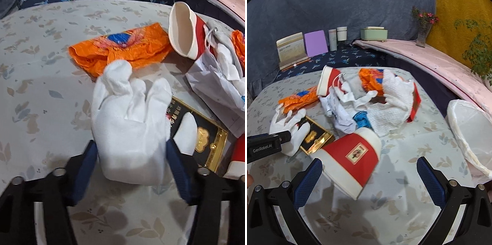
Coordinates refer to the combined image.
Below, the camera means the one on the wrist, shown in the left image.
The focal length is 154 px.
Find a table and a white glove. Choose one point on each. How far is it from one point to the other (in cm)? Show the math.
Table: pixel (6, 102), depth ≈ 13.8 cm
White glove: pixel (130, 124), depth ≈ 10.9 cm
Offset in the image plane ≈ 15.0 cm
Depth offset = 13.8 − 10.9 = 2.9 cm
Total distance = √(offset in the image plane² + depth offset²) = √(15.0² + 2.9²) = 15.3 cm
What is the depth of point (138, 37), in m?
0.214
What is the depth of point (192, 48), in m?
0.165
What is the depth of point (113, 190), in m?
0.116
